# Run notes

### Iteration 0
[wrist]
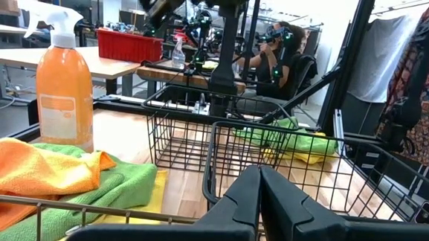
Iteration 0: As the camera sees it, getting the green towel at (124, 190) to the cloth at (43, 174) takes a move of 0.078 metres to the left, 0.028 metres up and 0.039 metres back.
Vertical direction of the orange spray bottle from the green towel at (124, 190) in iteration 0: up

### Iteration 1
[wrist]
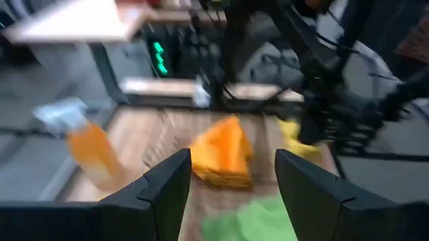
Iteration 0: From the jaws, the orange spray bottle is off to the left as seen in the photo.
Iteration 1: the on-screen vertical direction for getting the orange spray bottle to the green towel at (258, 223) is down
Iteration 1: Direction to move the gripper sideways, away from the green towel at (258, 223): left.
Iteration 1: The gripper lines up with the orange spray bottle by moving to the left.
